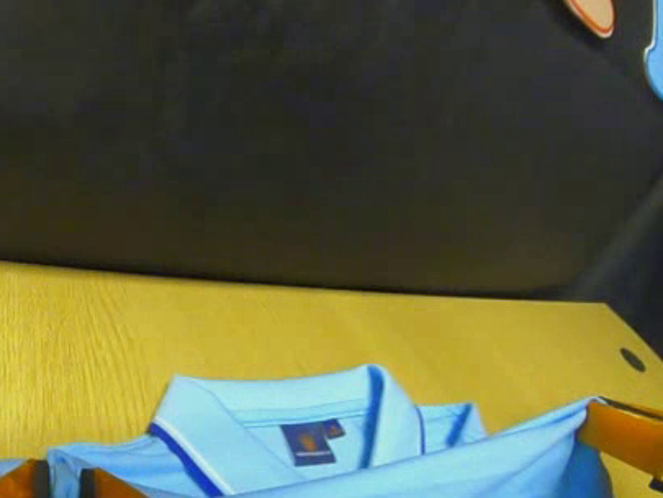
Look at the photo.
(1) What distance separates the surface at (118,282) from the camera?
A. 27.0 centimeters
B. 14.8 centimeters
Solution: A.
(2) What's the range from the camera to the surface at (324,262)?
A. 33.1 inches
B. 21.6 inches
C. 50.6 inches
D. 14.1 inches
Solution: D.
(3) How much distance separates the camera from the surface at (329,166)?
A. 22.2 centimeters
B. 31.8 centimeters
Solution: B.
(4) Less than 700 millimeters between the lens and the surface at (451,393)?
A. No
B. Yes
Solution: B.
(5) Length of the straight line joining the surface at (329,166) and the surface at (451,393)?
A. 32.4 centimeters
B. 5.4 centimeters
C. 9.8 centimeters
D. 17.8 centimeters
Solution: D.
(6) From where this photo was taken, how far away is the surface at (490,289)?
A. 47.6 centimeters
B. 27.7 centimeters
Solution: A.
